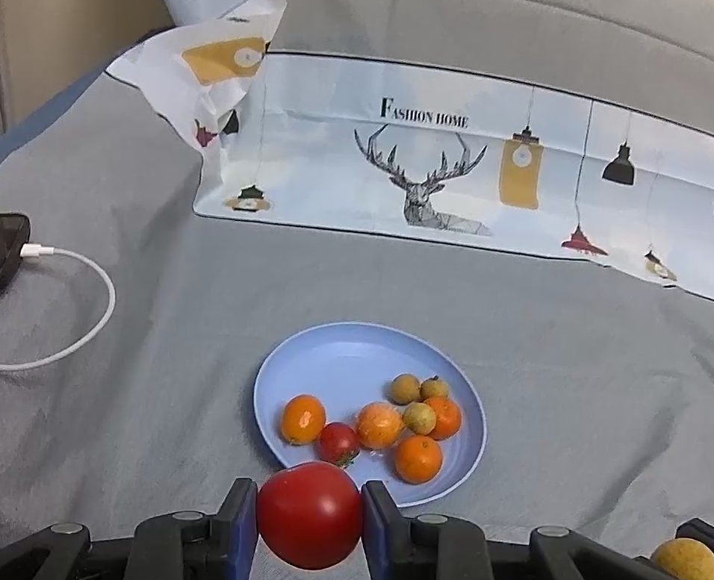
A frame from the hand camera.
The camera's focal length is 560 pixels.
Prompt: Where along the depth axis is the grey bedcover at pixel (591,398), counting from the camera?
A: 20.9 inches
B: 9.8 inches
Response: A: 20.9 inches

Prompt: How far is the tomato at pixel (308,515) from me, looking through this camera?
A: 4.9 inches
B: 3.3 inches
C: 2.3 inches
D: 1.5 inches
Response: A: 4.9 inches

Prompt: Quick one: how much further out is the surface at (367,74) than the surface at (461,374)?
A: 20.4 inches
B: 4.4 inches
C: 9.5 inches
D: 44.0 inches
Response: C: 9.5 inches

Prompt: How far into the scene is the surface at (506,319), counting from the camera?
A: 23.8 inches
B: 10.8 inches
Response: A: 23.8 inches

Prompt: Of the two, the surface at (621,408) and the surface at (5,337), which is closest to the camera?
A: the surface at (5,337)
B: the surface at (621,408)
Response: A: the surface at (5,337)

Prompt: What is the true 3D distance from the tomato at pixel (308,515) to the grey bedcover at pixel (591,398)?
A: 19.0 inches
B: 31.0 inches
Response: A: 19.0 inches

